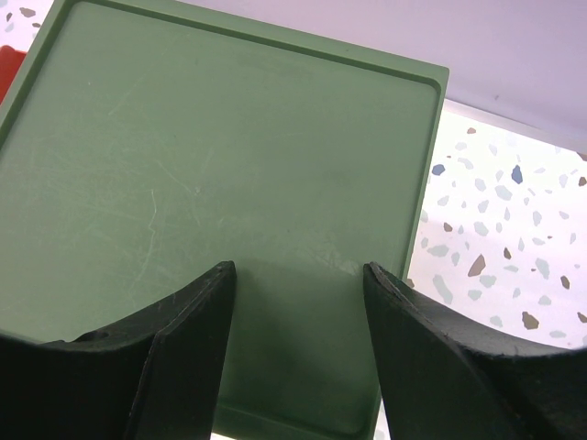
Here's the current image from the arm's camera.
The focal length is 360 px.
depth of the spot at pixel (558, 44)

33.1 cm.

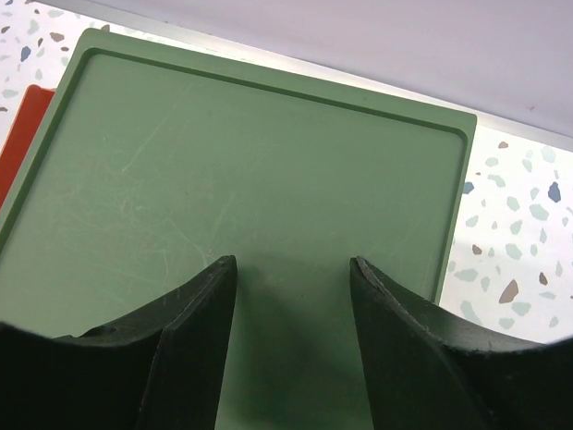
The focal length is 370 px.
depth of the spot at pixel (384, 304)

9.4 cm.

